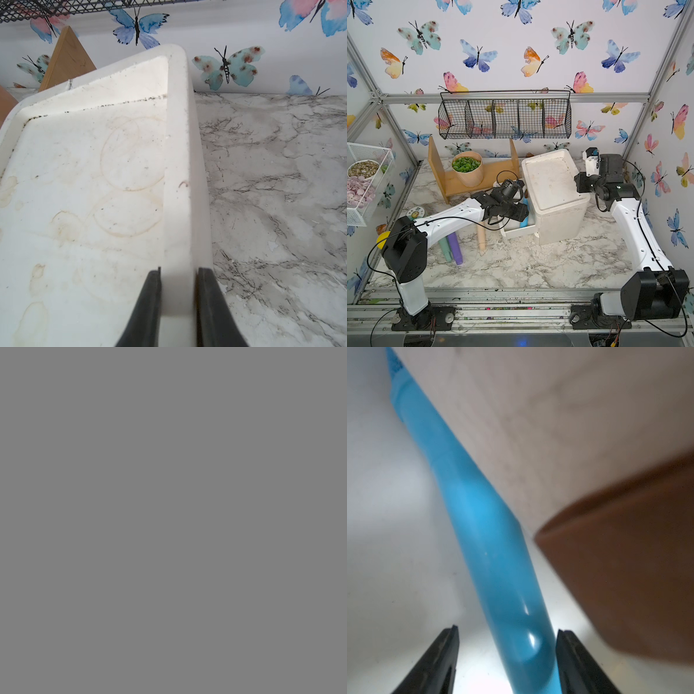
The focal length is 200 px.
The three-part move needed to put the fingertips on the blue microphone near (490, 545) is 1 cm to the left, 4 cm up and 1 cm forward.
